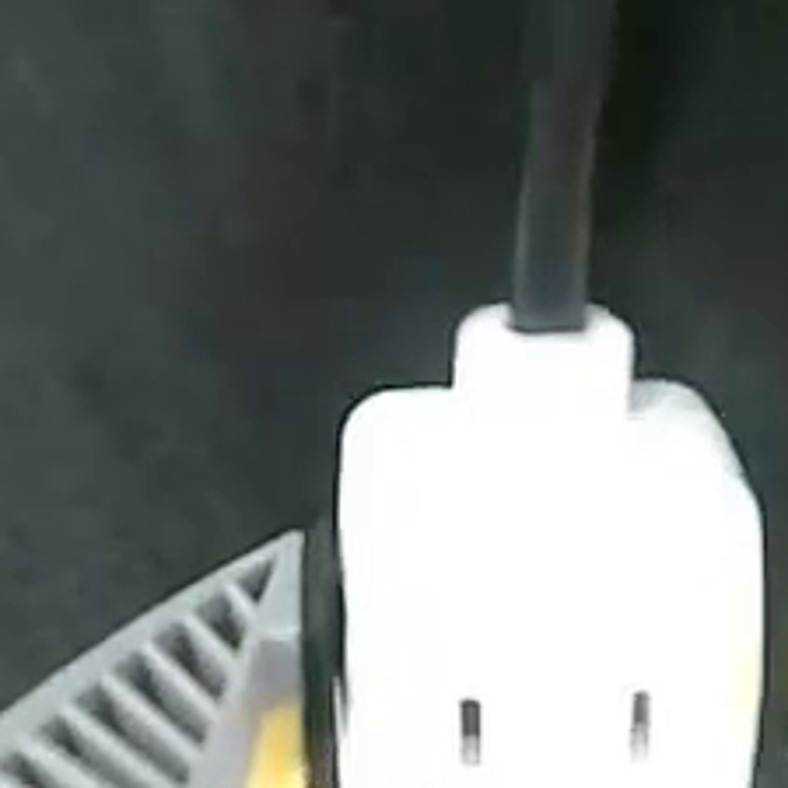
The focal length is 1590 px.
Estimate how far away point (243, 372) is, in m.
0.127
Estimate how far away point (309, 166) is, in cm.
11.9
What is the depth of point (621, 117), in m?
0.116
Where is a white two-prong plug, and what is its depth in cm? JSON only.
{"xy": [548, 516], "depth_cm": 11.4}
